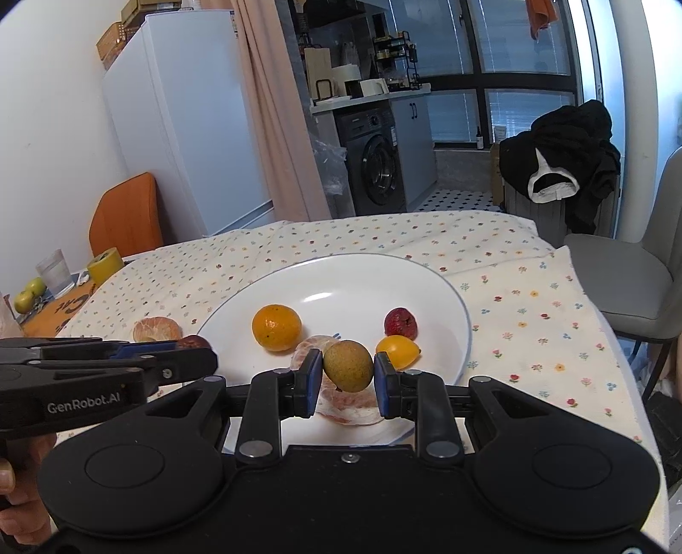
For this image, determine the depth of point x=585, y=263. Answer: 73.9 cm.
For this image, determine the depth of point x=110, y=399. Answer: 9.3 cm.
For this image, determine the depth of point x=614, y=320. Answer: 57.2 cm.
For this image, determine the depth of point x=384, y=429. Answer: 16.9 cm.
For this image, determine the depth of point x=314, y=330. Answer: 26.5 cm.
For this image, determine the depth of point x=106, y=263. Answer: 48.5 cm.
